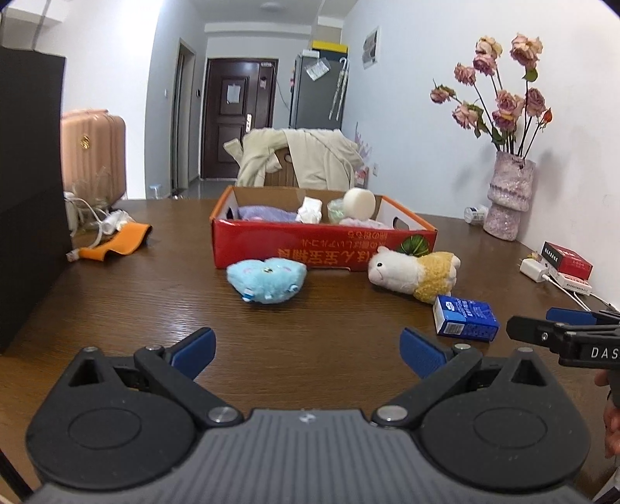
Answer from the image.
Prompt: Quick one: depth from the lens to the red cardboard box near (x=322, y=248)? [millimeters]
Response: 387 millimeters

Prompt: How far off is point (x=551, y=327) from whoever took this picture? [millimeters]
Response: 143 millimeters

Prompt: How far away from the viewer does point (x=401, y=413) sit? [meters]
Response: 0.060 meters

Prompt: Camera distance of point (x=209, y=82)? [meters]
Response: 3.839 meters

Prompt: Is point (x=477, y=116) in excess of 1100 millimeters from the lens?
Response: no

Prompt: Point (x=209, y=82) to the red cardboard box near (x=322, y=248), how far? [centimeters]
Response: 475.1 centimeters

